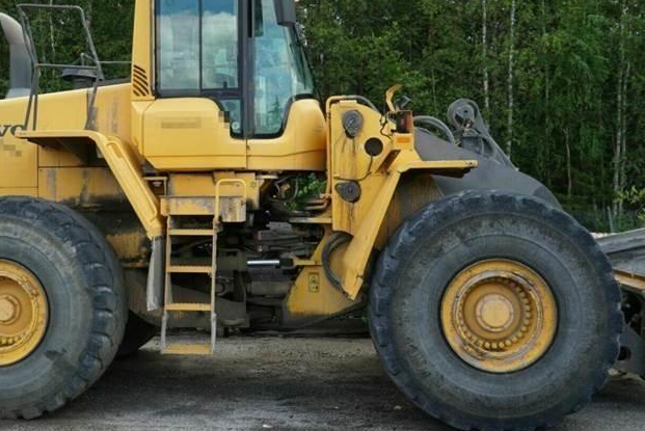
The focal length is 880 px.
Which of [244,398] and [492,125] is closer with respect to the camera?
[244,398]

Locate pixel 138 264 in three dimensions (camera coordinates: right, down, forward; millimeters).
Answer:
(-1303, 348, 6159)

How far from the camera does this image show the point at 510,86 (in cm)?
2103

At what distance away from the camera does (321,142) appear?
6287 mm

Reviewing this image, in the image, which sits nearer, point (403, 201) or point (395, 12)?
point (403, 201)

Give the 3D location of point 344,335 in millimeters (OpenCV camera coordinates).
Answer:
(202, 1150, 8510)

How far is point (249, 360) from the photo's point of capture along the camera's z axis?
25.4 ft

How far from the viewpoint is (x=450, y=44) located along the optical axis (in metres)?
21.8

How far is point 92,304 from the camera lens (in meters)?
5.61

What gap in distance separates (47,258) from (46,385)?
32.3 inches

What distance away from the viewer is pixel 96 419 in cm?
585

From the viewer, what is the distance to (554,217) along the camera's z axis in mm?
5698

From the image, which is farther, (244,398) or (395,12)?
(395,12)

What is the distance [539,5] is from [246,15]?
59.6 feet

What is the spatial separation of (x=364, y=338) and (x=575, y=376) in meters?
3.20

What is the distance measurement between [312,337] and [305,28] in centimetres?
1300

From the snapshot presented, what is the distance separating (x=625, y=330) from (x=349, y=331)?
296cm

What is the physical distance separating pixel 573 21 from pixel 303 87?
1762cm

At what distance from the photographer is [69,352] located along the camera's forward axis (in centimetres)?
558

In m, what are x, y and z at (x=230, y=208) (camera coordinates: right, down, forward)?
(-0.63, -0.05, 5.98)

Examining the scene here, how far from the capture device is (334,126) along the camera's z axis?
6059mm
